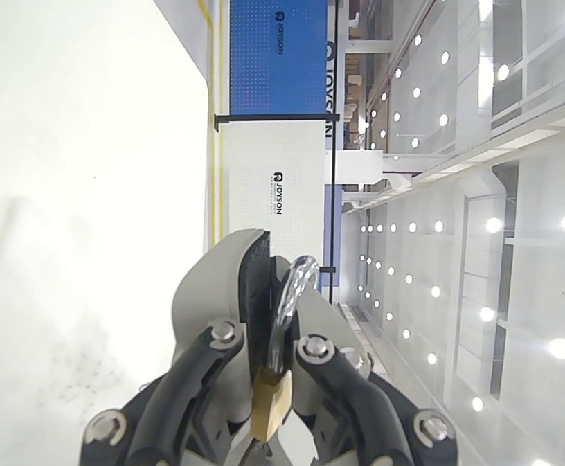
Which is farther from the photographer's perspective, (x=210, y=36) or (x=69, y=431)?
(x=210, y=36)

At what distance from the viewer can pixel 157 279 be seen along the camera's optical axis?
46.9cm

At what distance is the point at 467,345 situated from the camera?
5213 millimetres

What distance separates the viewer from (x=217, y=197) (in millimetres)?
3321

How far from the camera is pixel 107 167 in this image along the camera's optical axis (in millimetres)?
340

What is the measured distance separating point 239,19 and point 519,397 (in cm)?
549.1

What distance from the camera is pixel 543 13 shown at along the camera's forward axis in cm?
391.0

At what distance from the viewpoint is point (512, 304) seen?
170.56 inches

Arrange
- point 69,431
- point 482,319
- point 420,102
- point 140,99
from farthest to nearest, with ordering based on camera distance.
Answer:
1. point 420,102
2. point 482,319
3. point 140,99
4. point 69,431

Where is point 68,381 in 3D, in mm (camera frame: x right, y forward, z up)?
(-194, 277, -133)

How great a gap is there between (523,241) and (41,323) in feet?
17.013

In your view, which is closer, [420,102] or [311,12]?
[311,12]

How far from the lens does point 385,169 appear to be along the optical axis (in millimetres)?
6310

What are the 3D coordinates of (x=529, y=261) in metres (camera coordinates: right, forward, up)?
(3.129, 4.129, -0.352)

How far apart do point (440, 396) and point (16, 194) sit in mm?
7093

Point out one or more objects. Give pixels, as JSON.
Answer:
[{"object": "silver shackle", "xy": [295, 287]}]

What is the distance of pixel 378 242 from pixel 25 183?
7977 millimetres

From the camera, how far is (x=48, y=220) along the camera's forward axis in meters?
0.258
